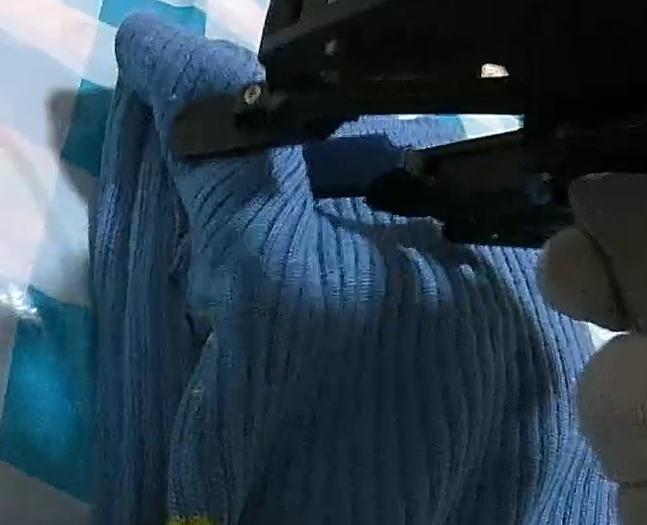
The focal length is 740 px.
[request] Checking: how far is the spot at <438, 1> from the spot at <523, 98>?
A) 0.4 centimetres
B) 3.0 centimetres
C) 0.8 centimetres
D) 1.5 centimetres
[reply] B) 3.0 centimetres
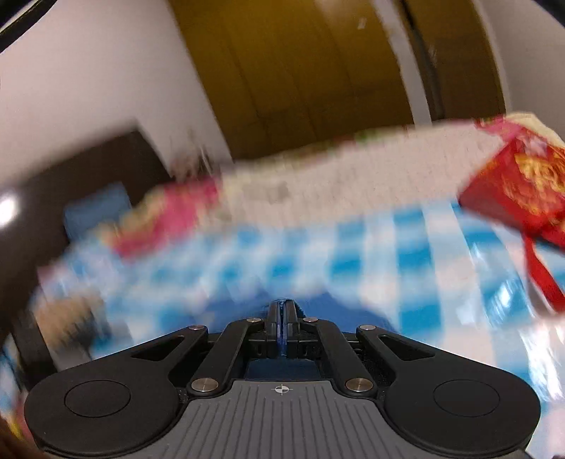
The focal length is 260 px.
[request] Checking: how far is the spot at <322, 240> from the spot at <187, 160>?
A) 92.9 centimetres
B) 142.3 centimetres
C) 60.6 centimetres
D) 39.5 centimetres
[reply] B) 142.3 centimetres
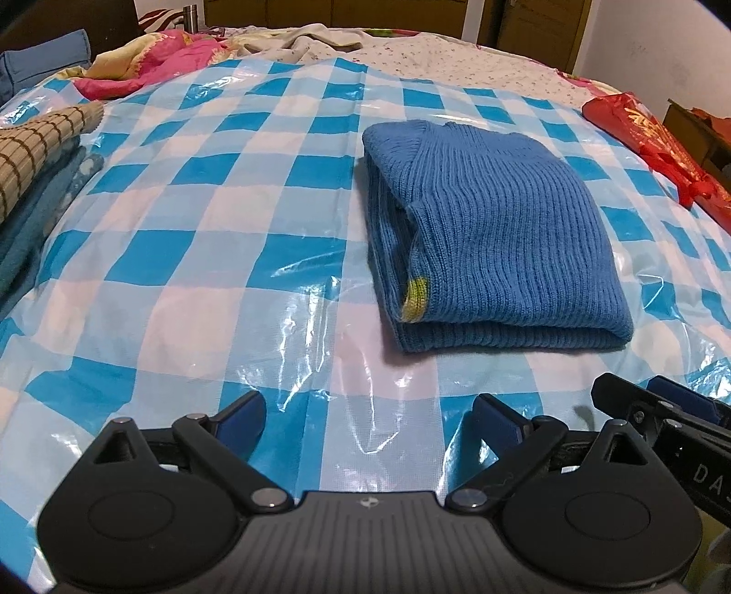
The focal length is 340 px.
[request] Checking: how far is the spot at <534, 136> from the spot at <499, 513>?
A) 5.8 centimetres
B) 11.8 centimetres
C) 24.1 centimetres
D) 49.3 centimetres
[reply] D) 49.3 centimetres
